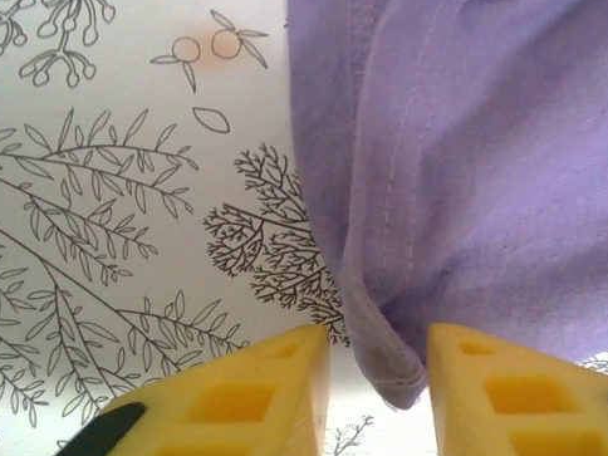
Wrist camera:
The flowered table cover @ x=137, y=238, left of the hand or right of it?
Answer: left
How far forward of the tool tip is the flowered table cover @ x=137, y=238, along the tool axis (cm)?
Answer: 2.4 cm
